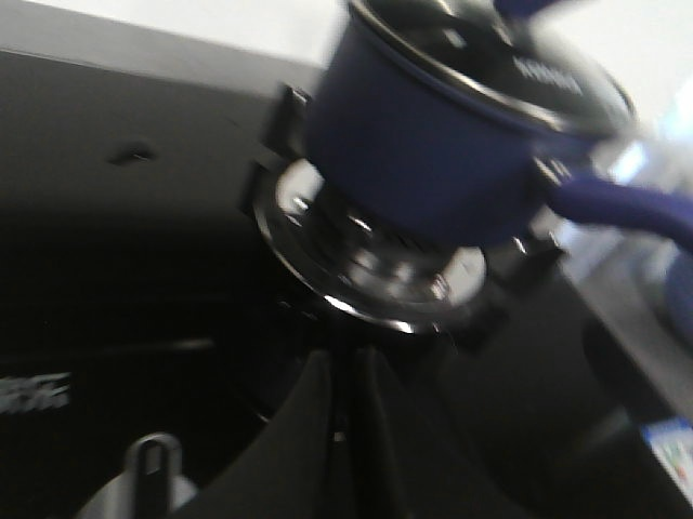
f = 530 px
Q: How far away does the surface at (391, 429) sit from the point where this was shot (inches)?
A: 3.0 inches
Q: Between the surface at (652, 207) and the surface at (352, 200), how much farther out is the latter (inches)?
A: 2.4 inches
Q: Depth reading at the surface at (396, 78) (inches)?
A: 9.1 inches
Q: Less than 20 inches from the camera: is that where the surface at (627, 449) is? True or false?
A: True
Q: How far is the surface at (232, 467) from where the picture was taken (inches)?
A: 2.6 inches
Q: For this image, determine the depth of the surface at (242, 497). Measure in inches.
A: 2.4 inches
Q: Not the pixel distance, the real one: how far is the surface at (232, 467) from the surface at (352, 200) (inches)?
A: 8.5 inches
